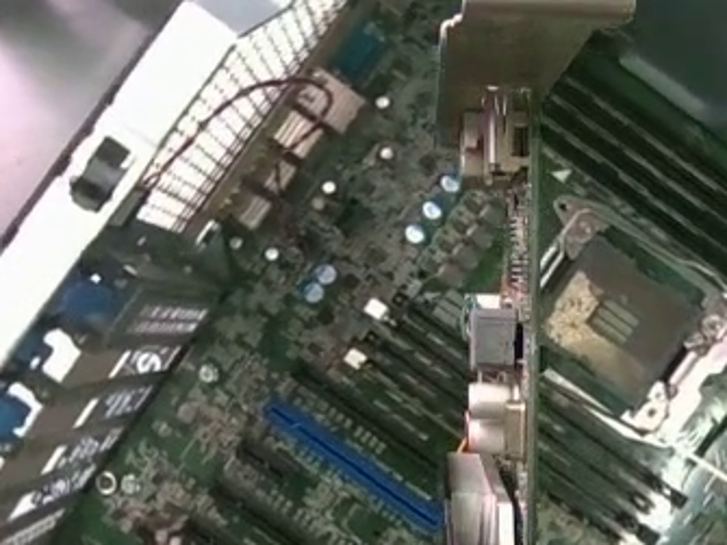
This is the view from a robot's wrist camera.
[request] closer one? point 565,133 / point 691,20
A) point 565,133
B) point 691,20
[reply] B) point 691,20
[request] How far does point 365,222 lie from the point of view of this shot?
A) 37.3 cm
B) 24.0 cm
[reply] A) 37.3 cm
[request] From where the camera is, is point 680,166 the more distant one compared to point 46,454?
A) No
B) Yes
[reply] B) Yes
[request] What's the distance from my viewpoint to point 239,383?
A) 21.1 cm
B) 11.9 cm
C) 37.4 cm
[reply] C) 37.4 cm
[request] Q: distance between point 239,383 and point 565,133?
A) 12.1 cm
B) 17.7 cm
[reply] B) 17.7 cm
